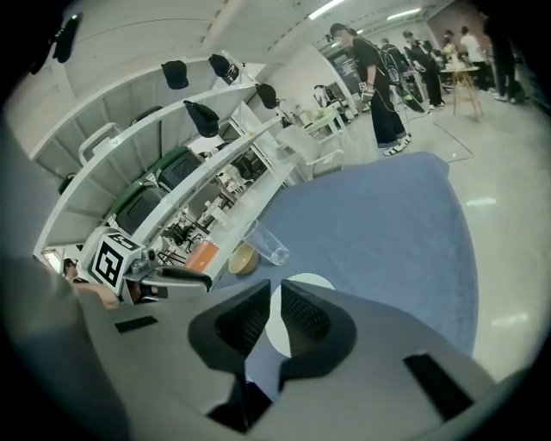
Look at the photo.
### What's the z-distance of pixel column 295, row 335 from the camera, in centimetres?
The depth at pixel column 295, row 335 is 8cm.

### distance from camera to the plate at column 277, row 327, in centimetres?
Relative to the camera, the plate at column 277, row 327 sits at a depth of 21cm.

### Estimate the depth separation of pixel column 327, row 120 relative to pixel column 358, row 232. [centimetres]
With pixel column 358, row 232 set to zero depth, pixel column 327, row 120 sits at 85cm.

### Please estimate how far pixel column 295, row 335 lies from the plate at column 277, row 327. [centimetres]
The Euclidean distance from pixel column 295, row 335 to the plate at column 277, row 327 measures 18cm.

